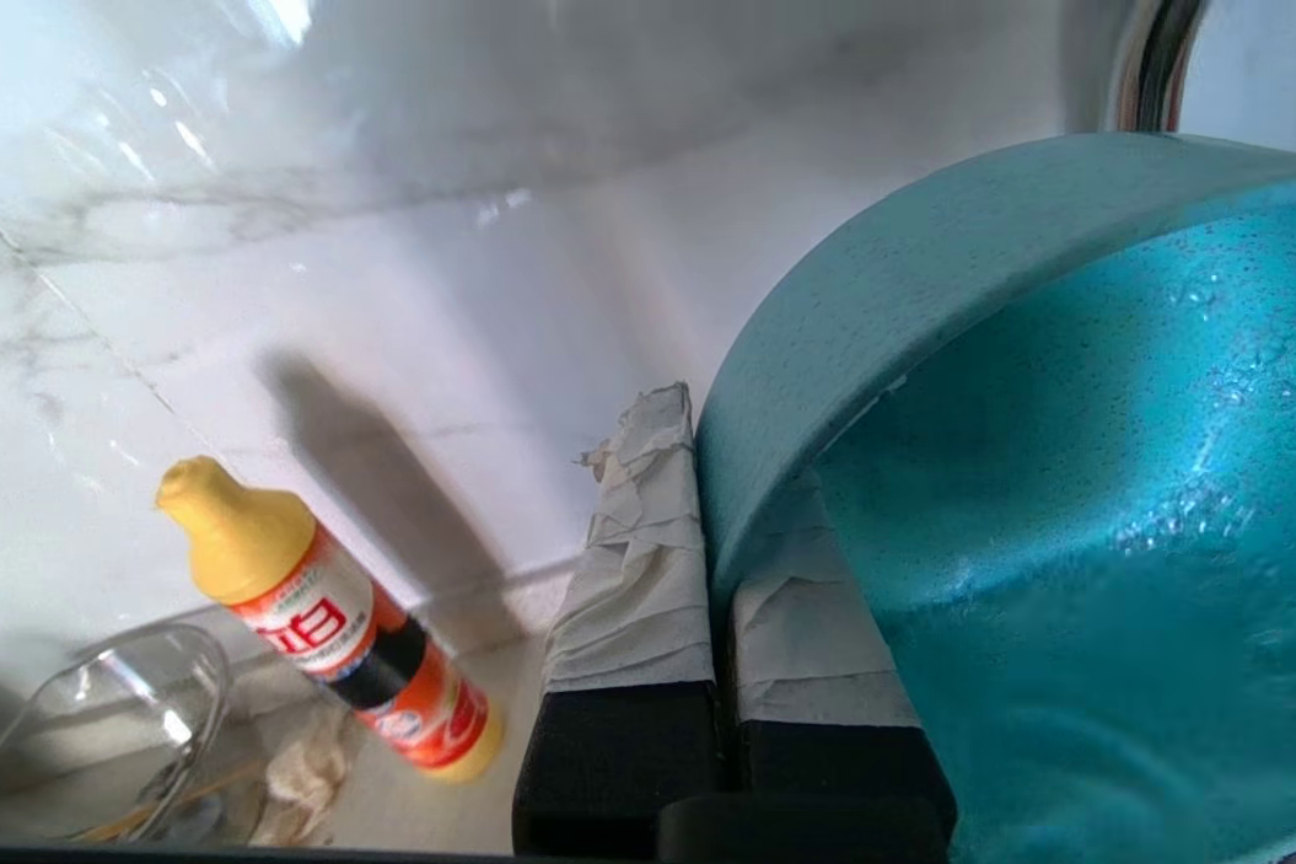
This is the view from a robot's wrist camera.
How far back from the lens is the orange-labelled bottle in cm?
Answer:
~32.6 cm
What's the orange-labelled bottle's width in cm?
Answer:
~4.8 cm
